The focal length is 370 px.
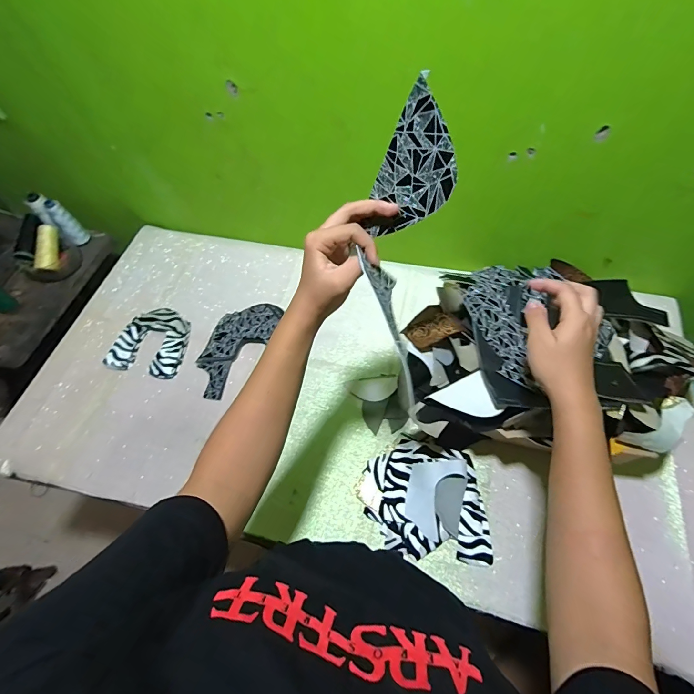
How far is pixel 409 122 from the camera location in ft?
1.053

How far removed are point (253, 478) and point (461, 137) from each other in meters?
0.581

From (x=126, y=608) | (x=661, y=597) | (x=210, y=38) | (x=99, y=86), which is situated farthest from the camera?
(x=99, y=86)

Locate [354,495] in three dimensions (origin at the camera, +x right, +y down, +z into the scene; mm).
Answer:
(12, 239, 586)

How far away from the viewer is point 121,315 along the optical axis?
2.603ft

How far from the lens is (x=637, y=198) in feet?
1.858

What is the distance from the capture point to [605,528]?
0.308 metres

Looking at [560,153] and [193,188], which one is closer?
[560,153]

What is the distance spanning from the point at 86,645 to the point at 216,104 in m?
0.751

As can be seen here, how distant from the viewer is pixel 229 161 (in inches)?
29.41

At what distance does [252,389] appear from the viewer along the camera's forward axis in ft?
1.193

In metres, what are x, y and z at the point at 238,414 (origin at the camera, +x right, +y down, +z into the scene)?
(-0.107, 0.067, 0.361)

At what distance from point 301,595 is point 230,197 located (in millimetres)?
808

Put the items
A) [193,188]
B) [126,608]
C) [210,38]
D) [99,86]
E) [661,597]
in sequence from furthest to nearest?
[193,188] → [99,86] → [210,38] → [661,597] → [126,608]

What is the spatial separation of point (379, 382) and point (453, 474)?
0.641 feet

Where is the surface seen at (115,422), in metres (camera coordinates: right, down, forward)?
(-0.426, 0.138, 0.672)

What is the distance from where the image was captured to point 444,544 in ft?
1.777

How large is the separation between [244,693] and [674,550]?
624 millimetres

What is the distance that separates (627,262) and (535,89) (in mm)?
385

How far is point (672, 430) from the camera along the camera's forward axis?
477 mm

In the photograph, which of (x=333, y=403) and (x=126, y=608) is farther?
(x=333, y=403)

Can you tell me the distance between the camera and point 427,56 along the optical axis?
0.508 m

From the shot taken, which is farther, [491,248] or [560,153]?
[491,248]
